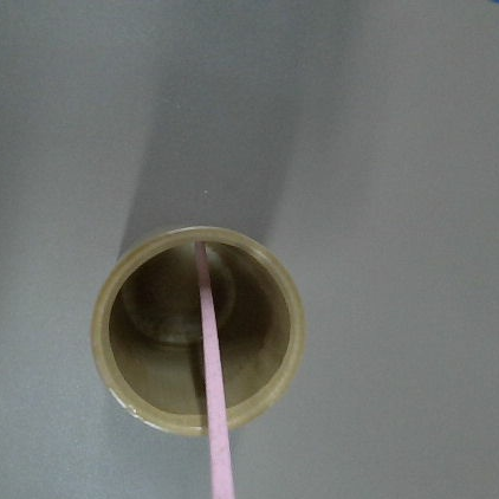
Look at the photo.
If you stood facing the lens, would the salmon-pink chopstick @ column 213, row 391 be on your right compared to the tan cup @ column 112, row 356?
No.
Does nudging the tan cup @ column 112, row 356 toward the left edge of the picture mean closing in on the salmon-pink chopstick @ column 213, row 391 sideways?
No.
